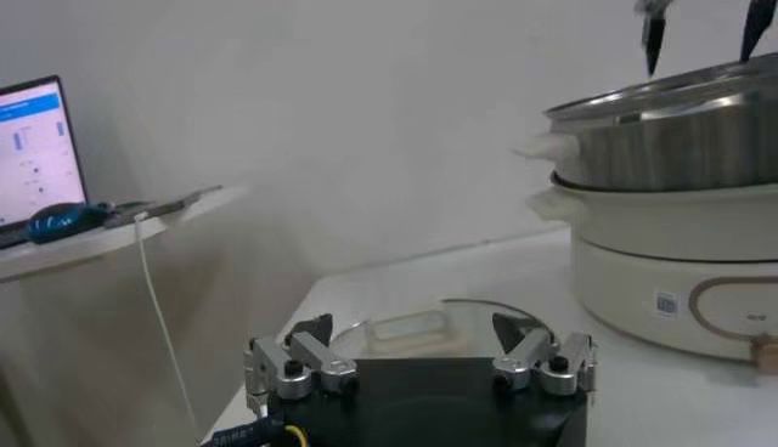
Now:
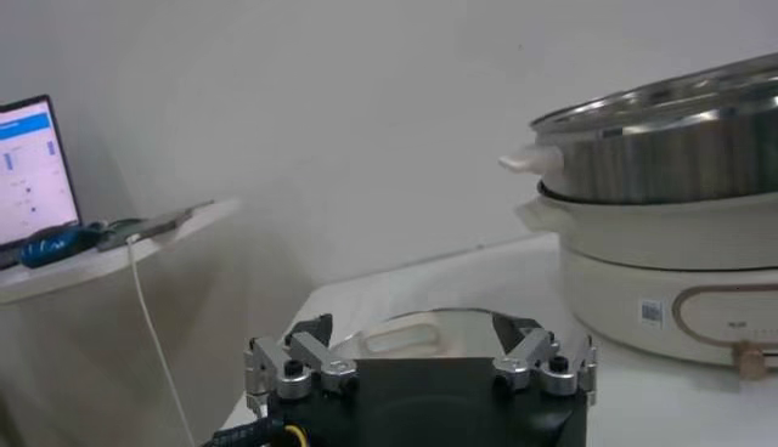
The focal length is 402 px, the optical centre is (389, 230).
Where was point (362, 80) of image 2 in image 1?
[374, 68]
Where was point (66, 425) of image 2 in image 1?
[68, 407]
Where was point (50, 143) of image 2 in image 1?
[59, 124]
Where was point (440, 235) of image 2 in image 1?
[447, 227]
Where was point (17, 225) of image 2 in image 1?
[24, 205]
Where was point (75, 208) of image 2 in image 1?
[83, 189]
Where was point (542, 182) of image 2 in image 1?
[555, 172]
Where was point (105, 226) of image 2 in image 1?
[112, 207]
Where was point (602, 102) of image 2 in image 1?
[618, 95]
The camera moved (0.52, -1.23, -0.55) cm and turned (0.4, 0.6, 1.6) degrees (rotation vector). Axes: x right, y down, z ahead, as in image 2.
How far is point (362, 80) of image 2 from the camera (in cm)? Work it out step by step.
In image 1: (374, 68)
Lens distortion: small
Without the rotation = (374, 68) rotated by (-0.4, -0.6, -1.6) degrees = (365, 72)
Shift in y = 72 - 80 = -8 px, too small to triangulate
Depth ~ 70.1 cm
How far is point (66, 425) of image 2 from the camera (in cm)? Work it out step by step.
In image 1: (68, 407)
Lens distortion: small
Without the rotation = (68, 407) rotated by (-0.4, -0.6, -1.6) degrees = (65, 421)
Shift in y = 421 - 425 = -4 px, too small to triangulate
Depth ~ 99.3 cm
